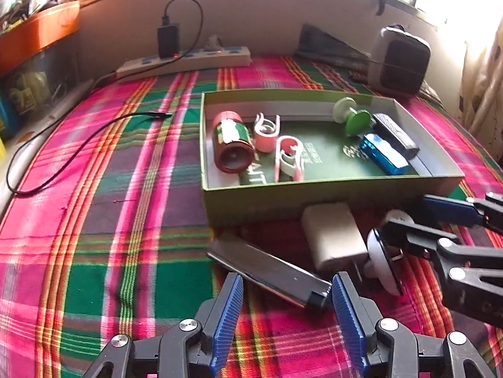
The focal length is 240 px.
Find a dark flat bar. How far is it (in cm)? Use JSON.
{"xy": [271, 275], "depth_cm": 13.4}
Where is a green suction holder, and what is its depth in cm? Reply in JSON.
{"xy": [355, 117], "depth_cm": 23.1}
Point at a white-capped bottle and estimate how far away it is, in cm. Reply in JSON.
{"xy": [382, 263], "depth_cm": 12.6}
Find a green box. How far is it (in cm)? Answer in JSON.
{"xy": [248, 201], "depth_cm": 14.3}
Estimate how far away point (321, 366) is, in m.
0.113
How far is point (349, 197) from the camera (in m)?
0.166
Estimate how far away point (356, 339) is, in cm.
7.6
